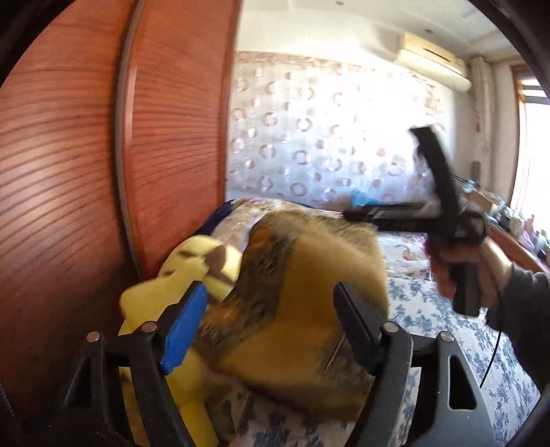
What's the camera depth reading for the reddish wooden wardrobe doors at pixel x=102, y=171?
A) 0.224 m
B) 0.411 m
B
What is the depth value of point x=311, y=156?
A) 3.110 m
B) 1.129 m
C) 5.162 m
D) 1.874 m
D
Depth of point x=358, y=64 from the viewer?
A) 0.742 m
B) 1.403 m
B
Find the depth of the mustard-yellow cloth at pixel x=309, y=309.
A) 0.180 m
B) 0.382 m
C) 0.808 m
A
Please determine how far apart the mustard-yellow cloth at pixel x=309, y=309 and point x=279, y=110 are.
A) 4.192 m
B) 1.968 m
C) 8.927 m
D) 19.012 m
B
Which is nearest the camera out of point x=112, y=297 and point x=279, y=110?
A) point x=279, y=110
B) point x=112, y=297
B
